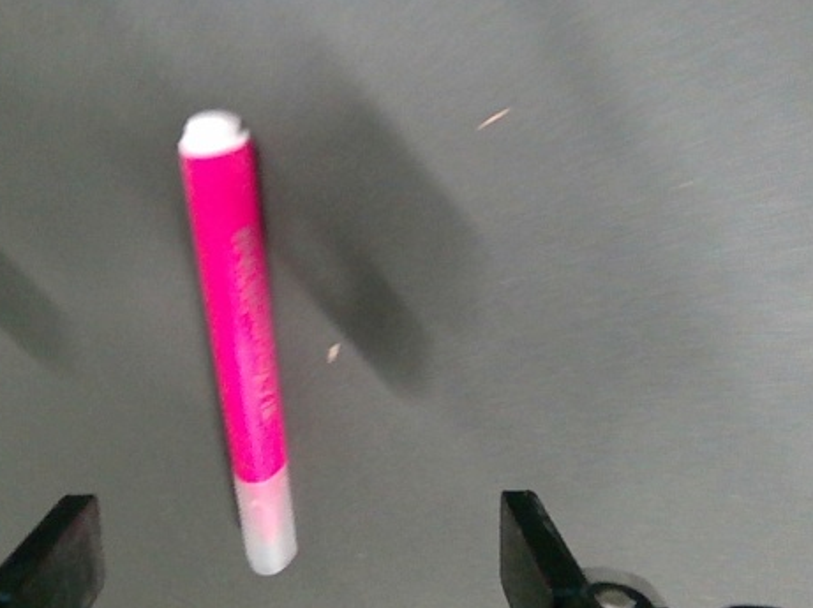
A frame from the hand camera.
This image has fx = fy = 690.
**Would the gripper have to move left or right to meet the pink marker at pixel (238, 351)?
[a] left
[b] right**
[a]

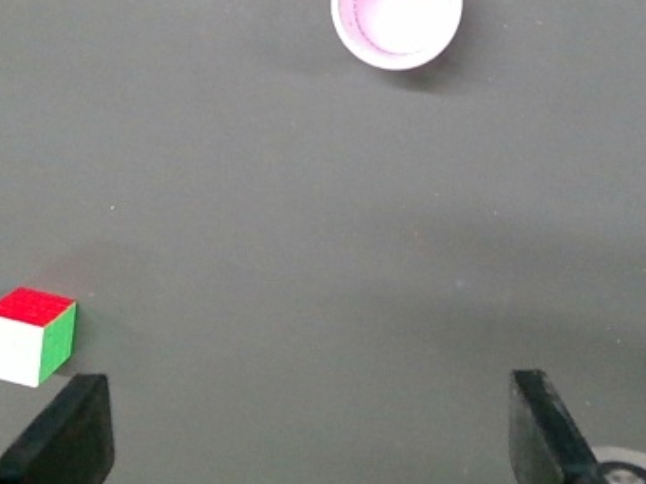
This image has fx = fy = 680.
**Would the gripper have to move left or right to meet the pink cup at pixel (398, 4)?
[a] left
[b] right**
[b]

